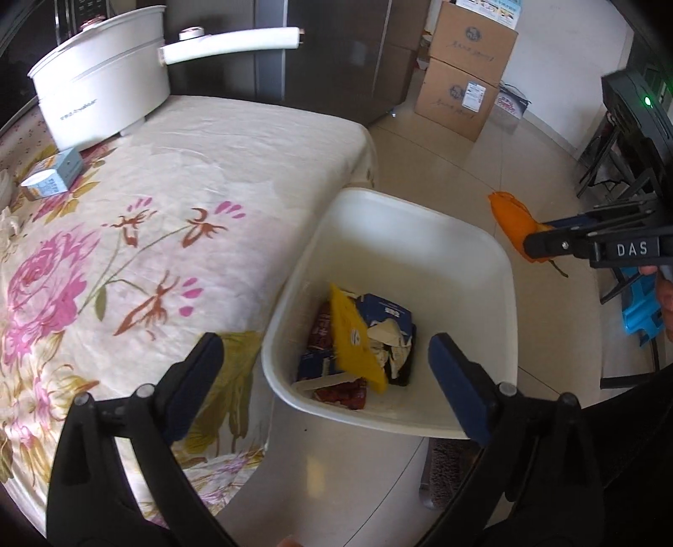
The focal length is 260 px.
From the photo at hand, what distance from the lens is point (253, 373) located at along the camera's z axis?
0.592 ft

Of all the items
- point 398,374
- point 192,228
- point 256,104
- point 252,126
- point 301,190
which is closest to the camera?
point 192,228

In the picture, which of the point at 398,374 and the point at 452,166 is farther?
the point at 452,166

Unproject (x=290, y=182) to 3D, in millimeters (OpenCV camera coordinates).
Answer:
(-27, -64, 193)

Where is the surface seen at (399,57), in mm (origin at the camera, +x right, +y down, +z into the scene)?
(259, -726, 659)

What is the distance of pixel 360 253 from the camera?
0.345 m

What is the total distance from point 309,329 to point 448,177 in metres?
0.667

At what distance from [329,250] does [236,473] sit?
268 millimetres

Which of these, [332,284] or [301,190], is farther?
[332,284]

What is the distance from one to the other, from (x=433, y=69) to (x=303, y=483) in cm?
135.1

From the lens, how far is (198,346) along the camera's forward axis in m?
0.090

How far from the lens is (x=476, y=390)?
0.066 meters

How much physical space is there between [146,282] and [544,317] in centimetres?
81.4

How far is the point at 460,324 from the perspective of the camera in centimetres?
31.5

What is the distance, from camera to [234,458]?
0.166 metres

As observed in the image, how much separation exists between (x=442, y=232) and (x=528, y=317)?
483 mm

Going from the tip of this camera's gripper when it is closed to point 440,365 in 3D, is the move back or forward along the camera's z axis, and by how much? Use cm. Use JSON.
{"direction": "back", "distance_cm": 3.8}

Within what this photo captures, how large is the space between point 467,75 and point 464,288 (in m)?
0.983

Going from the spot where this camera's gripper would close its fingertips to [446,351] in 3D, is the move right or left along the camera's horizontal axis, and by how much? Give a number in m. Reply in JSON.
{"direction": "right", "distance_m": 0.048}

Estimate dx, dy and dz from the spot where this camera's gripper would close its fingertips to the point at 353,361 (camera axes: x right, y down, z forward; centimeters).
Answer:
(3.9, 9.8, 20.6)

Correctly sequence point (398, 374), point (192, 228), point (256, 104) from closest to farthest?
point (192, 228)
point (256, 104)
point (398, 374)

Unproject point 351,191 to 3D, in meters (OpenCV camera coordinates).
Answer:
(0.027, -0.075, 0.257)

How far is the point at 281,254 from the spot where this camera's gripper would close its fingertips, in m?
0.056

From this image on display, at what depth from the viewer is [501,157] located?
0.921 metres

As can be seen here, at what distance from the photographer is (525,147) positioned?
3.667ft

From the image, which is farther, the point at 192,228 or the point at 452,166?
the point at 452,166

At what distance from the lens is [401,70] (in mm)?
743
